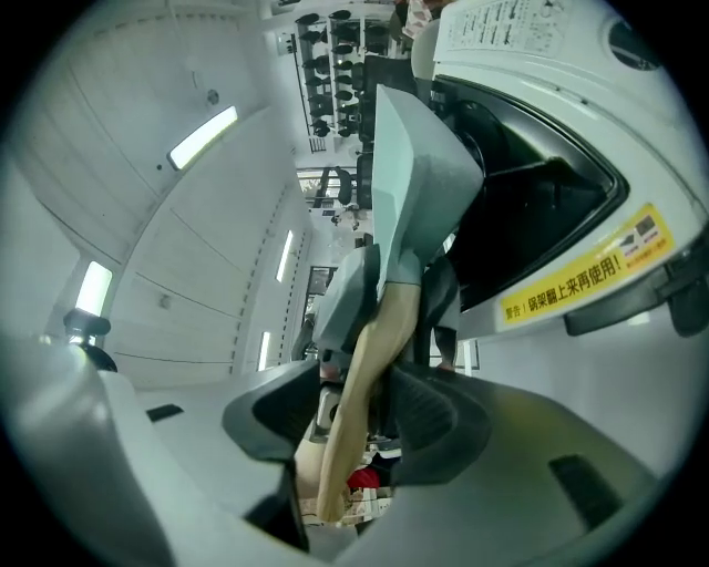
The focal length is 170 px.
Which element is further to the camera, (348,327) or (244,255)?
(244,255)

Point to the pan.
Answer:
(417,165)

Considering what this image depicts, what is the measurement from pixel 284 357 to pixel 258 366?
1.59m

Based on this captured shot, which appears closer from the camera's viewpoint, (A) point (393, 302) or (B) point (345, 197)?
(A) point (393, 302)

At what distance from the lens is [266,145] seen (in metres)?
2.41

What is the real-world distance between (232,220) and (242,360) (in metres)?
2.10

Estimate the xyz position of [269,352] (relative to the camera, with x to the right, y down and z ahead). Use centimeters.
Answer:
(-182.1, 152.0, 324.4)

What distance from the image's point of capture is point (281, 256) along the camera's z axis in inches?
120.23

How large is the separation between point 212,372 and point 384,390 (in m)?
2.74

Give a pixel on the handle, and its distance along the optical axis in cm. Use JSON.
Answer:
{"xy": [360, 388], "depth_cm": 7.9}

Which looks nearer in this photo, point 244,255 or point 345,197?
point 345,197

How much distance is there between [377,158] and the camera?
0.659 ft

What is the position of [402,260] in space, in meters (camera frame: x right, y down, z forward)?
(0.027, -0.012, 0.089)

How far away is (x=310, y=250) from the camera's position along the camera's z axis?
4553 mm

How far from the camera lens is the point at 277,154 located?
2.85 metres

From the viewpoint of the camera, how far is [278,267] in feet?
9.81

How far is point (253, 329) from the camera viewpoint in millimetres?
2489

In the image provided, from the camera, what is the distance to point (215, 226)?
68.33 inches

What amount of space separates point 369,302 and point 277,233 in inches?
140.10
